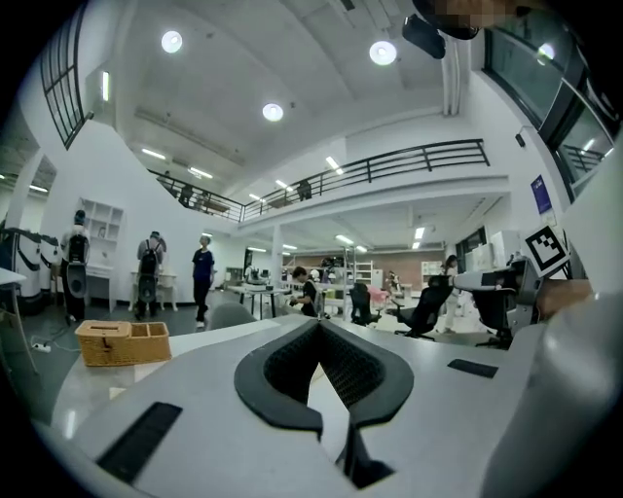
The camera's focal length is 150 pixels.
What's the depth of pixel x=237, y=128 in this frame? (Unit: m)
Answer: 4.15
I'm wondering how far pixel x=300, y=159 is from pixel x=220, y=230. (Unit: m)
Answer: 4.23
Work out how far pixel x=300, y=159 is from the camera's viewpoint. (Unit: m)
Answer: 5.51
